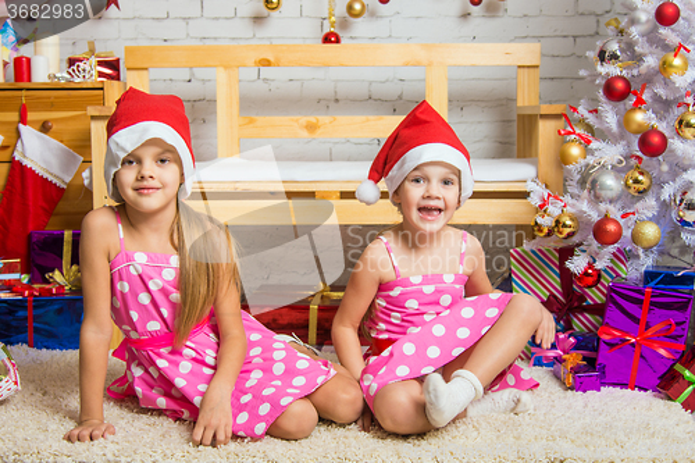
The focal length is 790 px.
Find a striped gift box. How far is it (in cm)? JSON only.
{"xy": [548, 284], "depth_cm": 228.9}
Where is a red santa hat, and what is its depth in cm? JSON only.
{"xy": [416, 152], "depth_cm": 187.9}
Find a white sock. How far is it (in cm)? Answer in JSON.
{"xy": [501, 403], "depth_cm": 186.0}
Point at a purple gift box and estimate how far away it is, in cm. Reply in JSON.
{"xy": [52, 252], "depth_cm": 252.8}
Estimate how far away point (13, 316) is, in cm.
239.5
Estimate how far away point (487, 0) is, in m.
3.022
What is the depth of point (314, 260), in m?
3.204
